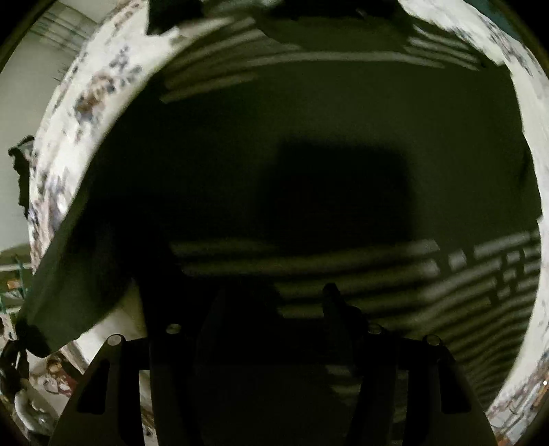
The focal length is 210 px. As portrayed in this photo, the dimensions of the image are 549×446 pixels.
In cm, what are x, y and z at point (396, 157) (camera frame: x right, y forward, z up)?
(6.1, 8.9, 3.9)

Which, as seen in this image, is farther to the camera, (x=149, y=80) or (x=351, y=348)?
(x=149, y=80)

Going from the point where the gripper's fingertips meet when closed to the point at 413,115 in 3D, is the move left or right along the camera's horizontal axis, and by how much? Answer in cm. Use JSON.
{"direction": "right", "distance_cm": 7.5}

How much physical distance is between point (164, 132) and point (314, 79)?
99 millimetres

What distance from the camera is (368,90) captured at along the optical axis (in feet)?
0.286

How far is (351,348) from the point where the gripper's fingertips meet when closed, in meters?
0.066

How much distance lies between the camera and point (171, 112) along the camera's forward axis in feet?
0.364

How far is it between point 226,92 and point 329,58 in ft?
0.216

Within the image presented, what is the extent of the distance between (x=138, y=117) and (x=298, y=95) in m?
0.119

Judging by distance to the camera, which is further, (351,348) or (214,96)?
(214,96)

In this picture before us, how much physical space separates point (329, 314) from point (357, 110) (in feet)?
0.363

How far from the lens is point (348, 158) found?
0.095 metres

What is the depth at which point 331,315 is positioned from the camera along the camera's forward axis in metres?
0.102

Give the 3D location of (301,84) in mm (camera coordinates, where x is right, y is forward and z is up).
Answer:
(14, 94, 82)

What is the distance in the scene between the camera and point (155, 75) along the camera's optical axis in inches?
4.42

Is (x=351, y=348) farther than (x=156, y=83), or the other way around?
(x=156, y=83)

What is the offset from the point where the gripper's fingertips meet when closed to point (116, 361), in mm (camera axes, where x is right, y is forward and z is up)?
(-60, -79, -11)

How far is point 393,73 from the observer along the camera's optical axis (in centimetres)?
8.2

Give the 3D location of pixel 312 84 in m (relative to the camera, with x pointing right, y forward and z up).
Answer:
(0.020, 0.093, 0.082)

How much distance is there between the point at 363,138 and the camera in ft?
0.301

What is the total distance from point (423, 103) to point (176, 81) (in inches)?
6.40

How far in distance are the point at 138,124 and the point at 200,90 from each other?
2.23 inches

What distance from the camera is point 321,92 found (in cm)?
9.3

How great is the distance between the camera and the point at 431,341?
6.2 centimetres
